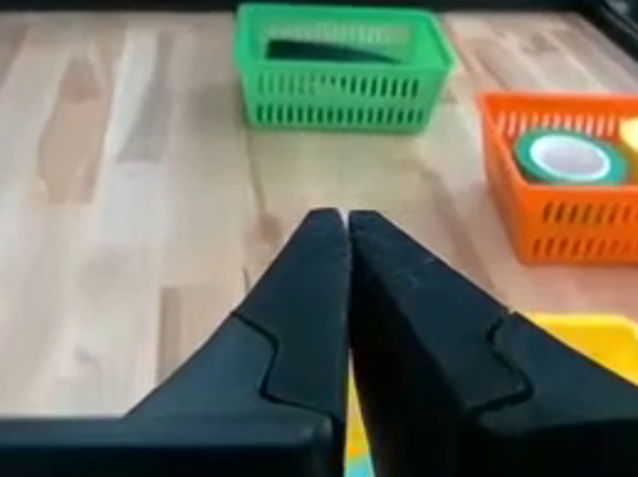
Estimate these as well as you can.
1. One statement says the yellow basket at pixel column 612, row 339 is right of the image centre; another says it is left. Which should be accepted, the second or the first?
the first
2. If the camera had to dodge the yellow basket at pixel column 612, row 339, which way should it dodge, left or right?
left
